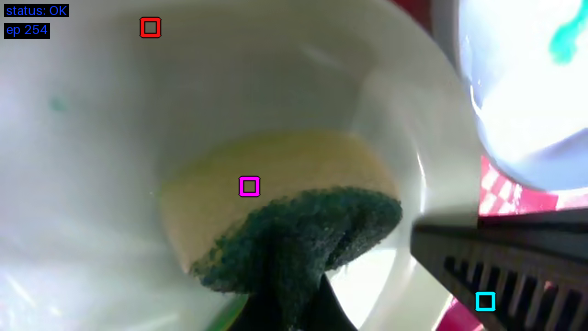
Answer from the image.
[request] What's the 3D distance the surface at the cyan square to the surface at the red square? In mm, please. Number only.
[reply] 132
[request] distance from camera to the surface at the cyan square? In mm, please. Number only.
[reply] 105
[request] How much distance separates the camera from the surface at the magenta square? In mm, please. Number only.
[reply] 76
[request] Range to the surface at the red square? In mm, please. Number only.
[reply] 61
